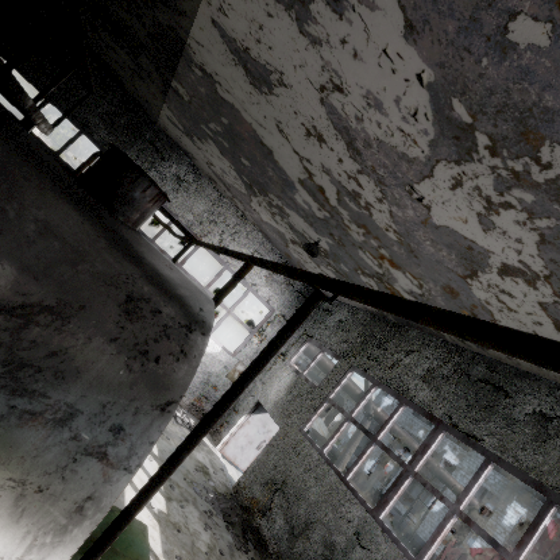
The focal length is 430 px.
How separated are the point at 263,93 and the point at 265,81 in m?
0.38

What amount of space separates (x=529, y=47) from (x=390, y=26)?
141 centimetres

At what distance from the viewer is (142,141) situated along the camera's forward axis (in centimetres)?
1498

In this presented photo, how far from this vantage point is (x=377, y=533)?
345 inches

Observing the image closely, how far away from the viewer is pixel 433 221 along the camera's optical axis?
6.66 metres

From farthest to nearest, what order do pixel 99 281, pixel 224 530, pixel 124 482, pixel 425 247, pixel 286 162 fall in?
pixel 224 530
pixel 286 162
pixel 425 247
pixel 99 281
pixel 124 482

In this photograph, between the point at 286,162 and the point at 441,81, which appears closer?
the point at 441,81

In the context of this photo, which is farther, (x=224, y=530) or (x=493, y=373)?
(x=224, y=530)

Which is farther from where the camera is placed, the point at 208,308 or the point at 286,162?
the point at 286,162

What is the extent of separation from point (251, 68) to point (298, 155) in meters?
1.95

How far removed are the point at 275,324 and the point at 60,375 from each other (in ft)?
48.8

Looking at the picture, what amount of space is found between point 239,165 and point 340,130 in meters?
5.69

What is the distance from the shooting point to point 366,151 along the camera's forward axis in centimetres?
643

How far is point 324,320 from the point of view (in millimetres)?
16250

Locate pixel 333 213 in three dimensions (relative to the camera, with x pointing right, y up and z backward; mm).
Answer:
(1215, 1489, -9513)

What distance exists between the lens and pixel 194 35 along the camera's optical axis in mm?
7442

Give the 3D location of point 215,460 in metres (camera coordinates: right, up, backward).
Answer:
(-2.06, -5.80, -14.26)

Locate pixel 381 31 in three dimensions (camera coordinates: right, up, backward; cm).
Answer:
(105, 258, -434)

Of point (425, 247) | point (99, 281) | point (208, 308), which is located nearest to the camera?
point (99, 281)

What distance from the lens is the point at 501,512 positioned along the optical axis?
1190 inches

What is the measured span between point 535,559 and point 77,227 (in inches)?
615

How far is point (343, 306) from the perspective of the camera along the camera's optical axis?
1595 centimetres

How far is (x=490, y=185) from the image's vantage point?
16.5 ft
